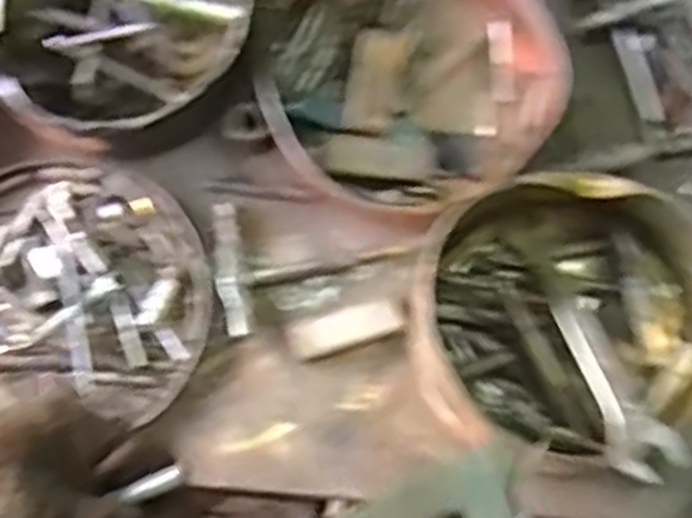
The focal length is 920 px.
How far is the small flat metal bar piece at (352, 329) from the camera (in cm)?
64.8
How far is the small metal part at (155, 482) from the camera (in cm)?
40.2
